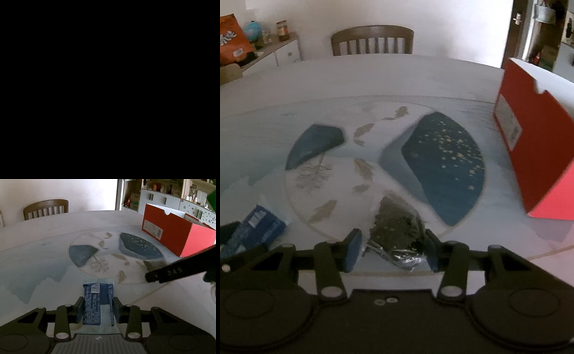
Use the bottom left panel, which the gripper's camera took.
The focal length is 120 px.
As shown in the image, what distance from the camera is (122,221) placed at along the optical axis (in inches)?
20.47

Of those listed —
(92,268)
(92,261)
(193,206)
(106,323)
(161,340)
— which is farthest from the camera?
(193,206)

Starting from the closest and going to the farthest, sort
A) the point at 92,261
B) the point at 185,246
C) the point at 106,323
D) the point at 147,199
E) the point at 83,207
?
the point at 106,323 < the point at 92,261 < the point at 185,246 < the point at 83,207 < the point at 147,199

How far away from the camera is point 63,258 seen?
0.833 feet

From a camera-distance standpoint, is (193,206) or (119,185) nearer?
(193,206)

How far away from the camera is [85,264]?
24.3cm

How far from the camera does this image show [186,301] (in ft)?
0.61

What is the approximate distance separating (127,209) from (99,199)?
6.102 ft

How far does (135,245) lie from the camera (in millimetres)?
334

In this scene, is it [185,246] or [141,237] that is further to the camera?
[141,237]

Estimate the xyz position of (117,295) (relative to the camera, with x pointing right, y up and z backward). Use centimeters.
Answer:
(1.6, -4.6, -18.7)

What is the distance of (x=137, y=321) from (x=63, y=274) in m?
0.17

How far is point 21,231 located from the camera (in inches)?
14.58

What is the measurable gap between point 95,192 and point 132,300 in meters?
1.34

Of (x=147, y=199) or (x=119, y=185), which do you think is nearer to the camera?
(x=147, y=199)

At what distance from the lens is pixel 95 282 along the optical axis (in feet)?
0.58

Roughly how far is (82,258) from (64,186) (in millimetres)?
1130

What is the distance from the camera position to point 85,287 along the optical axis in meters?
0.17

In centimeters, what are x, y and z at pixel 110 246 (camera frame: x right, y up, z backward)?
(0.7, 5.3, -31.6)

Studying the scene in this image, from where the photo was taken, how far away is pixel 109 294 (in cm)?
16.2

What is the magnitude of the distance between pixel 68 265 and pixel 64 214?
43.3 cm

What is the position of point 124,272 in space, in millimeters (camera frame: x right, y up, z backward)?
(32, -11, -236)

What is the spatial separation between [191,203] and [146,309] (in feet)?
7.10
